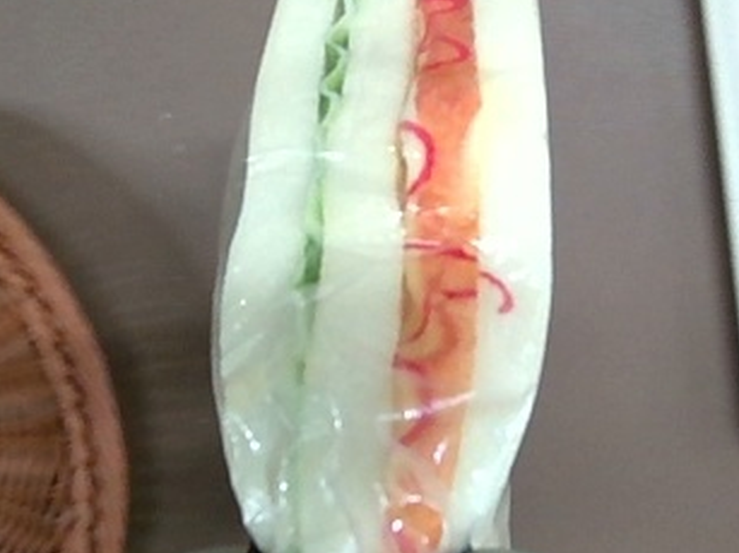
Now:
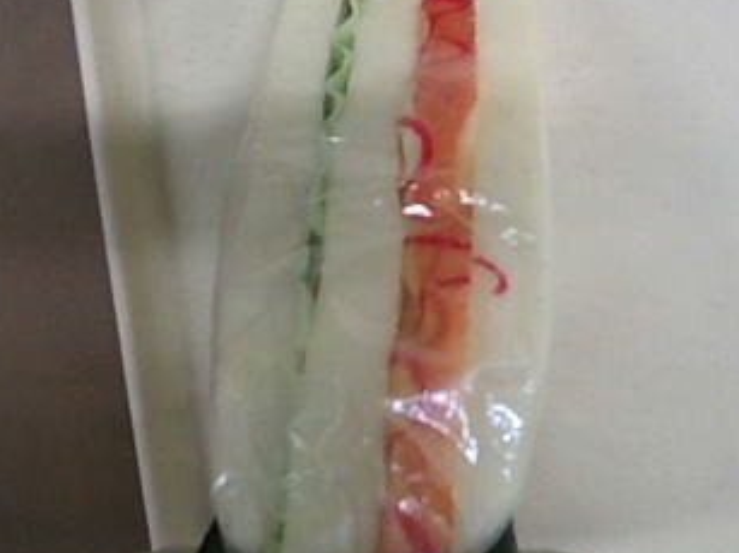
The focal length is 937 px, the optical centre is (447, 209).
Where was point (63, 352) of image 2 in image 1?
[681, 276]
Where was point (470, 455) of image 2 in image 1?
moved
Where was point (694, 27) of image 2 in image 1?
out of view
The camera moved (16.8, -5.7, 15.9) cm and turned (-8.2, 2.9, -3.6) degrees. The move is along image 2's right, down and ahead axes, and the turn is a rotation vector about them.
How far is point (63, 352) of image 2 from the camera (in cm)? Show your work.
Same point in image 1: (681, 276)
Lens distortion: small
Corrected for the turn = (681, 276) rotated by (8.2, -2.9, 3.6) degrees = (631, 155)
Disparity in x = 631 - 63 = 568 px
Pixels from centre = 631 - 447 = 184 px
Depth = (focal length * move right - pixels from centre * move ahead) / disparity = (937 * 16.8 - 184 * 15.9) / 568 = (15741.6 - 2925.6) / 568 = 12816 / 568 = 22.6 cm
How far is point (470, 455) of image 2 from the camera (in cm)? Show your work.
Same point in image 1: it moved, so can't triangulate
Estimated depth ~ 11.9 cm
